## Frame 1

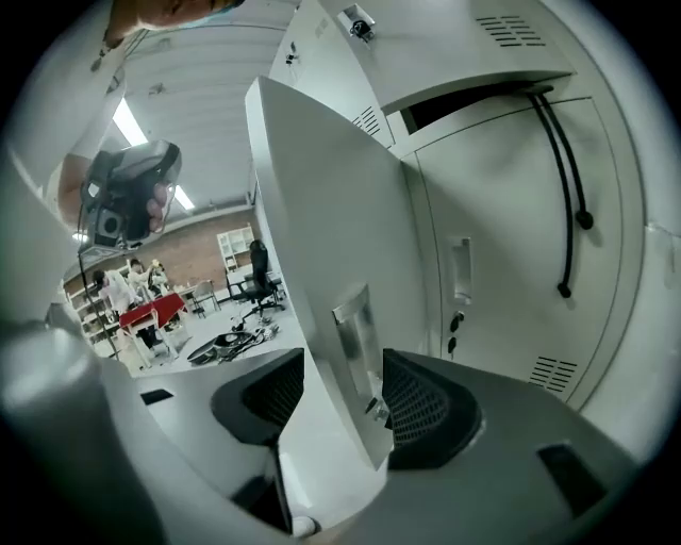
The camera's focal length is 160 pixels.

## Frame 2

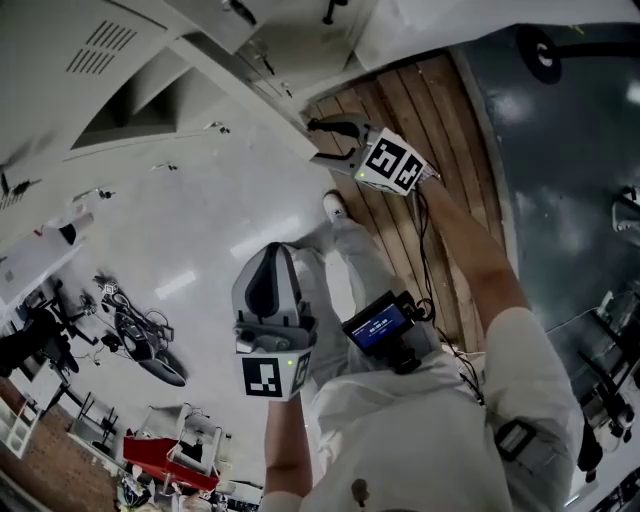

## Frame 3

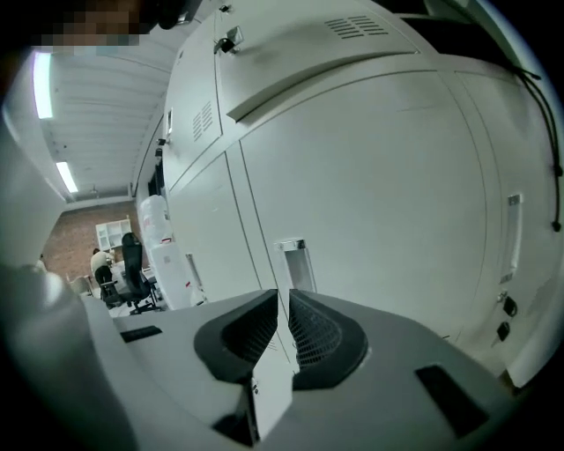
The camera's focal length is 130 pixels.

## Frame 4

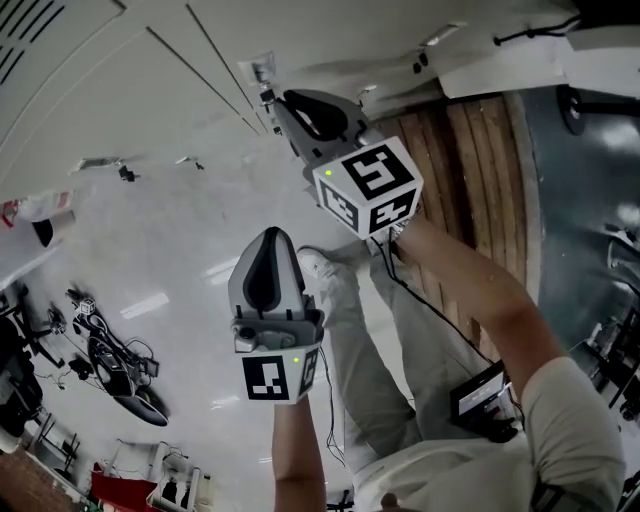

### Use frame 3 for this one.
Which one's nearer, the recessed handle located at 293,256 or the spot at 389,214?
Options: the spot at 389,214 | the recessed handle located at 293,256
the spot at 389,214

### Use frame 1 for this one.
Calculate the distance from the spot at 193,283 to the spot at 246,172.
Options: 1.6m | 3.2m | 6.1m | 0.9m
3.2m

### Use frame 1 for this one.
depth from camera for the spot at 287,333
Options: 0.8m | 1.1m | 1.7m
1.7m

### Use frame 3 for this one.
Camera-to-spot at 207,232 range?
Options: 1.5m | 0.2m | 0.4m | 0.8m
0.2m

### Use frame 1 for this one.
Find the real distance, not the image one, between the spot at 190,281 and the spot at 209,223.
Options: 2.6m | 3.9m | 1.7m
1.7m

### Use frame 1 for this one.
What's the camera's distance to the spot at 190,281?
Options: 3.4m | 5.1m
3.4m

